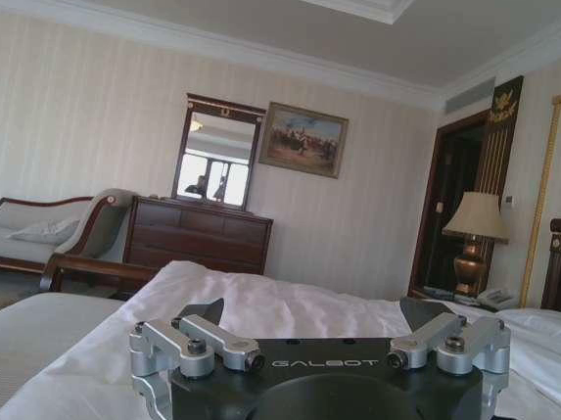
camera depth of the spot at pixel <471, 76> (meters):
3.38
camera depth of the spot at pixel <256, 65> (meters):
3.64
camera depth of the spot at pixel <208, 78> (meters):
3.58
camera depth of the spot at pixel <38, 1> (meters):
3.36
